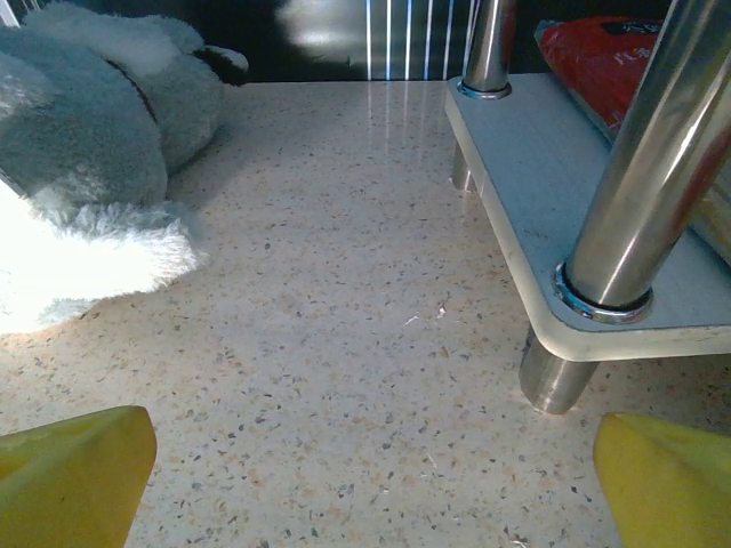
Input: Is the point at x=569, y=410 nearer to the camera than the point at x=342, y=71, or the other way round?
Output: The point at x=569, y=410.
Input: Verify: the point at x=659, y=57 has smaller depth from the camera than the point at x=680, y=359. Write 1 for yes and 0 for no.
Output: 1
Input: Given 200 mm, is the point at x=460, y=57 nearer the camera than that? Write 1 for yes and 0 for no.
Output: 0
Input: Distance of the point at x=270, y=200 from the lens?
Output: I'd say 294 mm.
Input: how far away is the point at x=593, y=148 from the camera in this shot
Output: 208 mm.
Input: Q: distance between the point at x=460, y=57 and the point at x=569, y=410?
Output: Looks like 351 mm.
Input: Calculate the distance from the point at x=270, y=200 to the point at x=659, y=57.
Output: 234 mm
